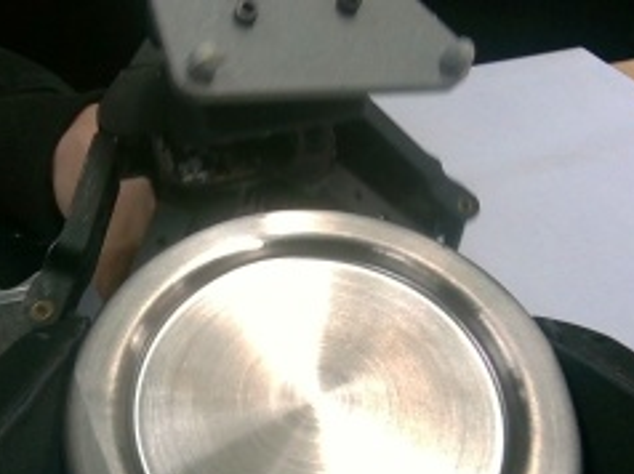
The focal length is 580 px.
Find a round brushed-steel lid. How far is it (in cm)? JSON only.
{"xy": [323, 459], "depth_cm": 7.3}
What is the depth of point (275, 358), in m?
0.08
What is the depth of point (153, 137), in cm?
15.1
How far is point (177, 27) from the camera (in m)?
0.11
